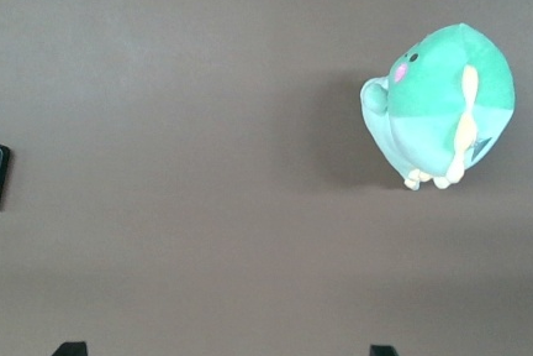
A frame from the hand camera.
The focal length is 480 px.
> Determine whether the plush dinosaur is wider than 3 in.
yes
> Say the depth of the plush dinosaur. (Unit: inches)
15.0
